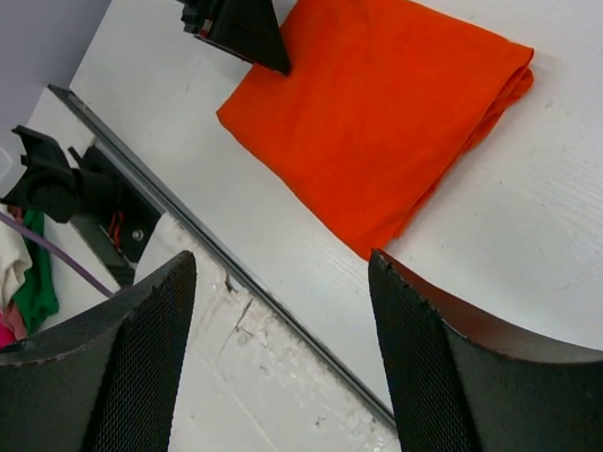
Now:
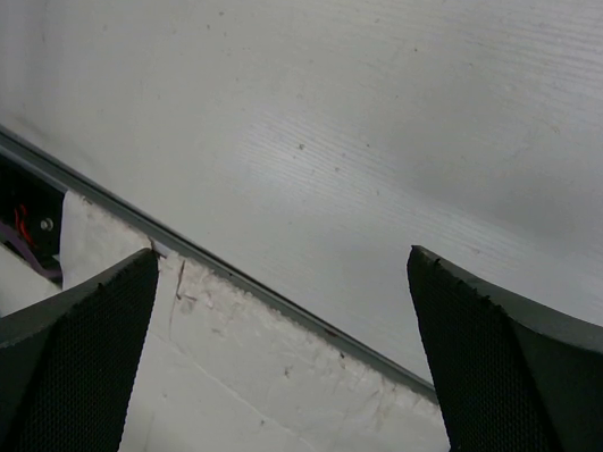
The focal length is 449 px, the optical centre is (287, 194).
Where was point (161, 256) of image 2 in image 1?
[233, 289]
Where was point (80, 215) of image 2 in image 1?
[170, 235]
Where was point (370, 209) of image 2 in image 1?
hidden
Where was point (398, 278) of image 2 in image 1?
hidden
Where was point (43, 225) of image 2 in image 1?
[135, 234]
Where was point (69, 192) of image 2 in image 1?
[166, 214]
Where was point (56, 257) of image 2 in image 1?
[133, 264]
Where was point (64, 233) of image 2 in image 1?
[149, 246]
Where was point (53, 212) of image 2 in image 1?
[147, 227]
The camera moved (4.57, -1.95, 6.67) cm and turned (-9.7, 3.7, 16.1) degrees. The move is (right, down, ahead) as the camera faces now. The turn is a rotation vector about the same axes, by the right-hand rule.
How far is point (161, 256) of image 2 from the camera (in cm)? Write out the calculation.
Match in image 1: (233, 289)
Lens distortion: small
With the camera's turn undone = (233, 289) rotated by (9.7, -3.7, -16.1) degrees = (223, 228)
Disparity in x = 223 - 161 = 62 px
Pixels from centre = 223 - 287 = -64 px
Depth = (focal length * move right - pixels from centre * move ahead) / disparity = (449 * 4.57 - (-64) * 6.67) / 62 = (2051.93 - (-426.88)) / 62 = 2478.81 / 62 = 40.0 cm
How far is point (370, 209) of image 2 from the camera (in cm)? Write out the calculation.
Match in image 1: hidden, so can't triangulate
Estimated depth ≈ 30.2 cm
